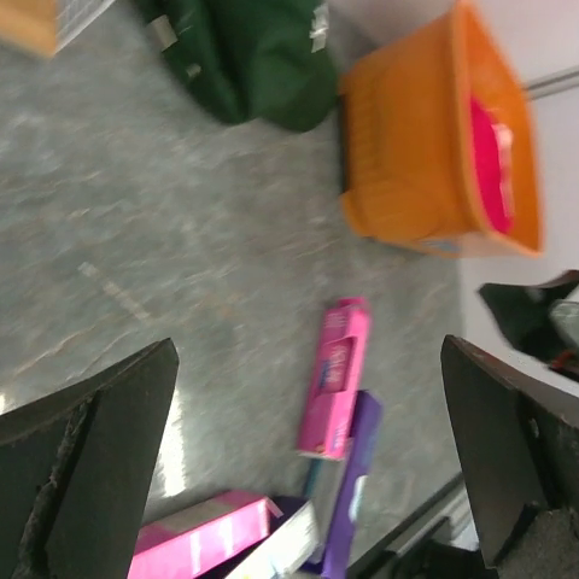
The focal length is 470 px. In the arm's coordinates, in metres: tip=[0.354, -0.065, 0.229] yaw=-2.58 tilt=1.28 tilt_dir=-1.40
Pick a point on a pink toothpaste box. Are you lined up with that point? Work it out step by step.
Pink toothpaste box: pixel (345, 332)
Spot straight below the gripper: (22, 369)
Offset right in the image: about 0.309 m
Offset up in the image: about 0.051 m
Image right, in the arm's axes = (cos(yaw), sin(yaw)) = (cos(-2.58), sin(-2.58)) = (-0.846, -0.533)
Image up, in the arm's axes = (-sin(yaw), cos(yaw)) = (0.533, -0.846)
Move = offset right * image right + offset up * image up = 0.309 * (-0.846, -0.533) + 0.051 * (0.533, -0.846) = (-0.234, -0.208) m
New position = tip + move = (0.354, -0.065) + (-0.234, -0.208) = (0.120, -0.273) m
Length of the move = sqrt((-0.234)^2 + (-0.208)^2) = 0.313 m
Lined up (within 0.02 m)? 0.313 >= 0.02, so no
